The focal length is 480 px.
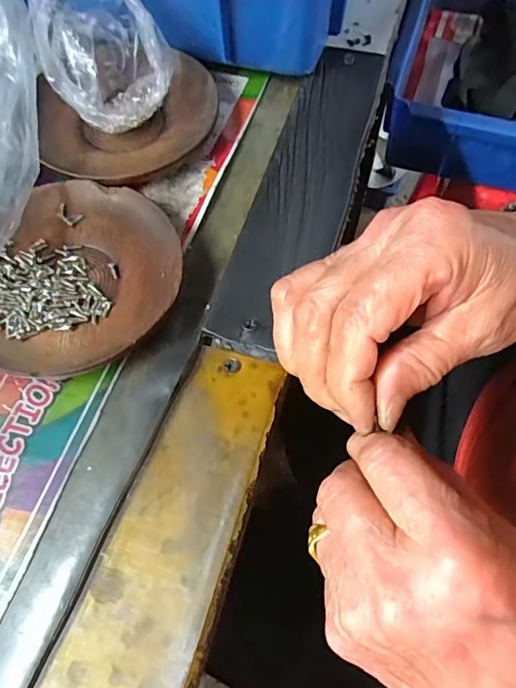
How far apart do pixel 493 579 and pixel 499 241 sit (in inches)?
4.36

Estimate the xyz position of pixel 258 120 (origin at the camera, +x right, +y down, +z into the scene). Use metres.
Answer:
(0.001, -0.141, 0.317)

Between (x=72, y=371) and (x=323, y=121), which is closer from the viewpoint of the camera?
(x=72, y=371)

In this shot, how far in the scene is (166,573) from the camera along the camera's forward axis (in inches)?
7.49

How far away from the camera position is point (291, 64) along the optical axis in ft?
1.015

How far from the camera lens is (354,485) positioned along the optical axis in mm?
166

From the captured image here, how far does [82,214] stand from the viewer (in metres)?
0.270

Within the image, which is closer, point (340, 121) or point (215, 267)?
point (215, 267)

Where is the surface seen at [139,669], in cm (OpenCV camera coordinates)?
(-4.6, 12.6, 17.5)

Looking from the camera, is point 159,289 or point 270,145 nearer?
point 159,289

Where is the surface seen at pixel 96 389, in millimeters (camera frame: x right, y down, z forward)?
(-77, 23, 228)

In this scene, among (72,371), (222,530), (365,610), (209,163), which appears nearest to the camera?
(365,610)

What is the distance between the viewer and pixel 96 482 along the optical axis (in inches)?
8.11

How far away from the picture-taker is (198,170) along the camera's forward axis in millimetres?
293

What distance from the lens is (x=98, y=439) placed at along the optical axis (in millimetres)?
215

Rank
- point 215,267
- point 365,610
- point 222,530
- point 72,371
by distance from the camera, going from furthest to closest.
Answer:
1. point 215,267
2. point 72,371
3. point 222,530
4. point 365,610

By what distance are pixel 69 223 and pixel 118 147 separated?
64 mm

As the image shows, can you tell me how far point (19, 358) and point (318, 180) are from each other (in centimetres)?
18.9

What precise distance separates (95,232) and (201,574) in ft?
0.606

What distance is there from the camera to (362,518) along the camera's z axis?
0.505 ft

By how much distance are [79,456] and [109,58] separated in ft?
0.811

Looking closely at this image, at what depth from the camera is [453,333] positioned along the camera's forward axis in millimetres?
173

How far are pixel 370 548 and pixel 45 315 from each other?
0.613ft
